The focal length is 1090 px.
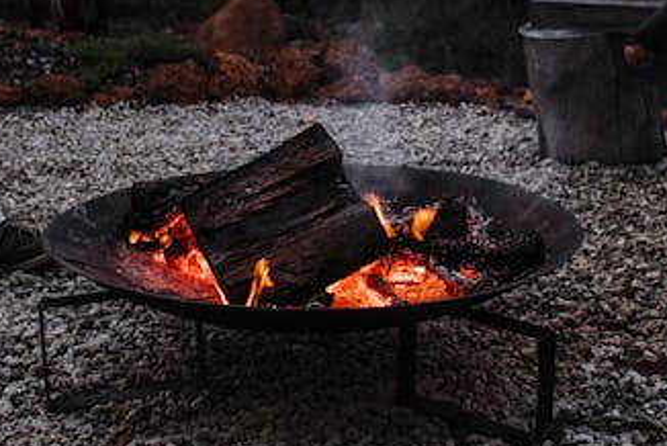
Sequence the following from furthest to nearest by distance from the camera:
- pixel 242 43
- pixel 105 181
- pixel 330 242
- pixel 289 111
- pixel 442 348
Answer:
pixel 242 43
pixel 289 111
pixel 105 181
pixel 442 348
pixel 330 242

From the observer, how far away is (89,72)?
6052mm

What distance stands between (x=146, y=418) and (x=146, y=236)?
0.49 meters

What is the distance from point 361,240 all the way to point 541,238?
0.51m

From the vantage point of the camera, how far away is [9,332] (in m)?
3.01

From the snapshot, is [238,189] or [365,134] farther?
[365,134]

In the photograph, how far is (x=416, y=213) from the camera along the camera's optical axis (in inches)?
114

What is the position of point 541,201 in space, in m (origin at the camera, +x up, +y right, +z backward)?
(0.06, 0.54, -2.83)

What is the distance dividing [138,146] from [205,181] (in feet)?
7.33

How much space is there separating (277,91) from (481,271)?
348 centimetres

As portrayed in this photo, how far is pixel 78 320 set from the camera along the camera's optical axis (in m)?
3.09

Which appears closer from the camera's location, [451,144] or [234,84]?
[451,144]

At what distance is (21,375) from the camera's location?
2.76 metres

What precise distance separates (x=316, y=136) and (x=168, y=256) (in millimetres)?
479

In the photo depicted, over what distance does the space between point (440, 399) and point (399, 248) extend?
0.38m

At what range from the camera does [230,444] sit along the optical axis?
7.88 feet

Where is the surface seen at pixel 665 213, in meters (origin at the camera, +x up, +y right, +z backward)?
(0.03, 1.18, -3.91)

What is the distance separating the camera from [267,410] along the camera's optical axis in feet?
8.30

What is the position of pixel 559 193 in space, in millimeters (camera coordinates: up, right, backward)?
(114, 861, -4183)

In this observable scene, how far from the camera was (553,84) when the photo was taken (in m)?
4.46

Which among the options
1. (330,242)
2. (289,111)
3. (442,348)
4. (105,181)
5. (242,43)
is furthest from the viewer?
(242,43)

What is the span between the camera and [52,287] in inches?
130

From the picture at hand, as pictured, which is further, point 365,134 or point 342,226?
point 365,134
